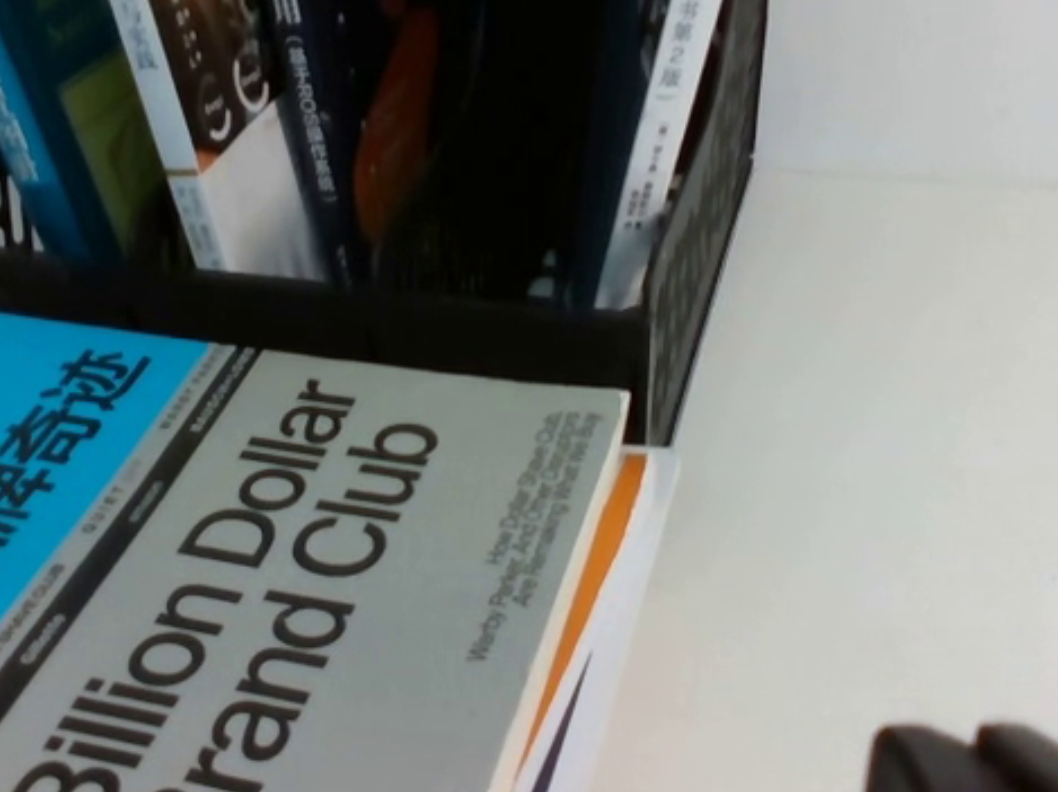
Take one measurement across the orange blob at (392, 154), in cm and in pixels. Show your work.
True size ≈ 9.2 cm
Edges: (374, 242), (424, 8)
Size in pixels = √((424 - 374)² + (242 - 8)²) = 239 px
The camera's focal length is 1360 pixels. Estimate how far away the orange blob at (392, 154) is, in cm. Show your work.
Distance = focal length × true size / size in pixels = 1360 × 9.2 / 239 = 52.4 cm
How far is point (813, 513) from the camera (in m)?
0.449
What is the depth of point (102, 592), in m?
0.329
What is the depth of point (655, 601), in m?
0.425
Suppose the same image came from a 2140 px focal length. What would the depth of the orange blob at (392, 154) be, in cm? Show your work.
Distance = focal length × true size / size in pixels = 2140 × 9.2 / 239 = 82.4 cm
